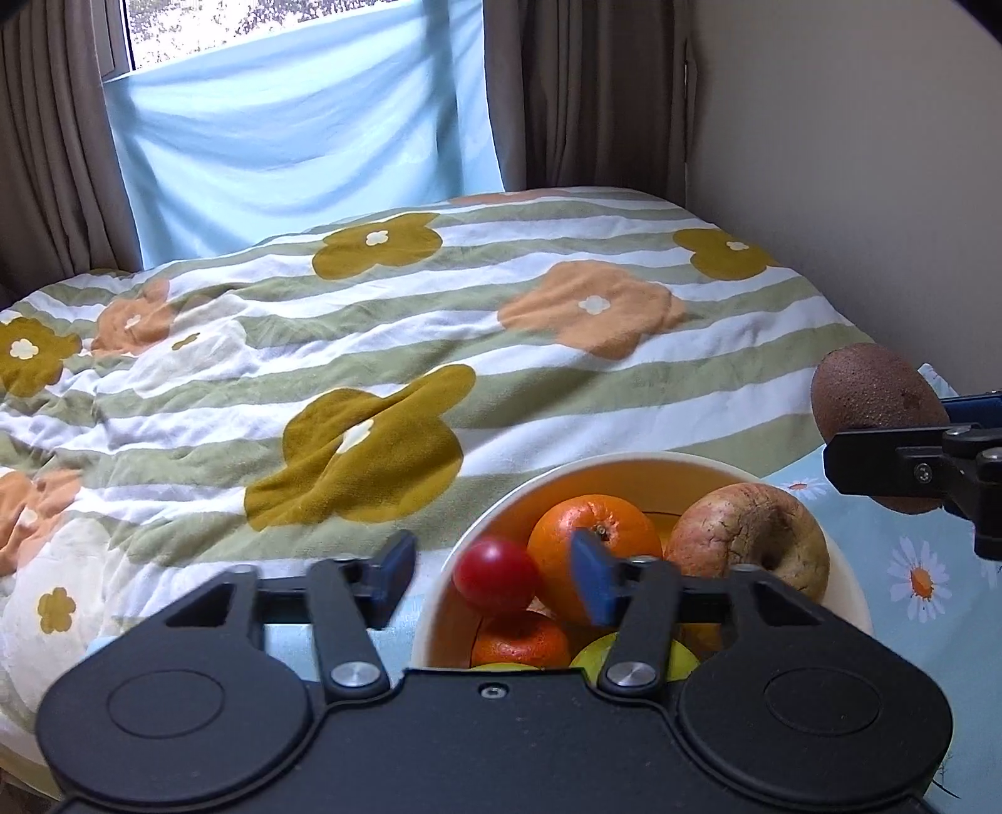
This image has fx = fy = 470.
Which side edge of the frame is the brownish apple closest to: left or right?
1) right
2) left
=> 1)
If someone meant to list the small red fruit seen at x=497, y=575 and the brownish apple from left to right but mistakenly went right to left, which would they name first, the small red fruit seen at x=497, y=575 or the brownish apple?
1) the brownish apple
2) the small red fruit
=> 1)
